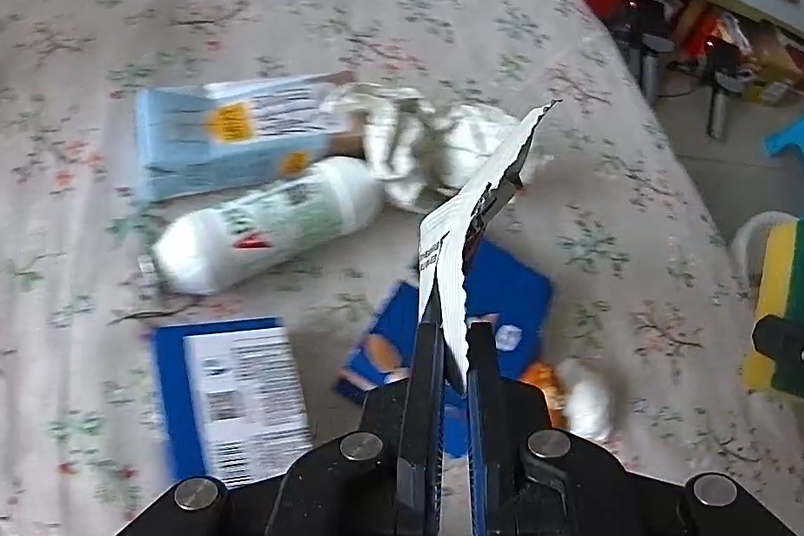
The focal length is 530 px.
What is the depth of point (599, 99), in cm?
40.4
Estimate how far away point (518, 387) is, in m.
0.094
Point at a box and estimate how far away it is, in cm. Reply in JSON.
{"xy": [252, 132], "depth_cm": 24.0}
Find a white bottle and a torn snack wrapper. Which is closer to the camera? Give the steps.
White bottle: pixel (218, 246), depth ≈ 20.7 cm
Torn snack wrapper: pixel (451, 234), depth ≈ 13.2 cm
Depths: 13.2 < 20.7
Answer: torn snack wrapper
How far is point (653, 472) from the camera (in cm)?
24.8
